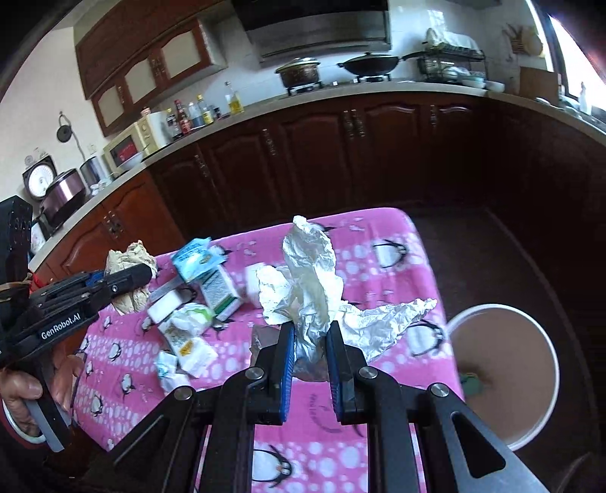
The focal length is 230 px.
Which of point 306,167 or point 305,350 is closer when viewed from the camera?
point 305,350

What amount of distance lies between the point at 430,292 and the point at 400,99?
1.045 m

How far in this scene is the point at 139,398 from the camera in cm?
27.0

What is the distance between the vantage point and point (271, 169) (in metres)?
1.133

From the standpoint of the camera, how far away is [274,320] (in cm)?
12.0

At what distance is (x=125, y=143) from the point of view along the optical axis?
108.8cm

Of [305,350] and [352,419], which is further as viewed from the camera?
[305,350]

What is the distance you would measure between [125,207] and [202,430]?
133.6 cm

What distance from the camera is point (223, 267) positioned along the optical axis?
42.7 cm

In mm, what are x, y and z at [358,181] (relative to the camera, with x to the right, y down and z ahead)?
(282, -469, 1161)

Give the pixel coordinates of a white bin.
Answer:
(503, 375)

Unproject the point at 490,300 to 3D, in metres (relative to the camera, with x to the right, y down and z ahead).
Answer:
(0.807, 0.136, 0.775)

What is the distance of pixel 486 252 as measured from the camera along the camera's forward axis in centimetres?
95.1

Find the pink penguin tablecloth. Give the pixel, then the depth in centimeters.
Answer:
(378,273), 33.4 centimeters

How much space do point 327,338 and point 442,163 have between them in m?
1.335

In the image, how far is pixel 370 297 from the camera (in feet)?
1.026

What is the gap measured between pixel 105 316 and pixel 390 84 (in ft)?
4.615

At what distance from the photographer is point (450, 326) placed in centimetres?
32.6
